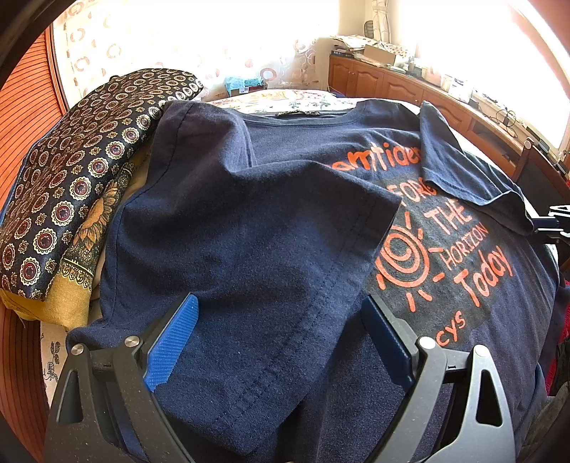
As far as I can tell, point 373,302 is 94mm from the camera.
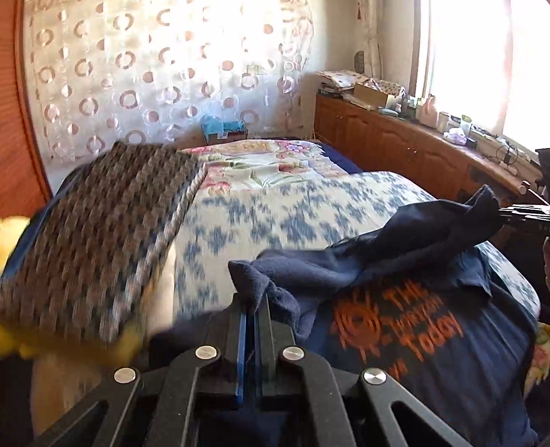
As far as I can tell, point 69,188 is 240mm from the camera.
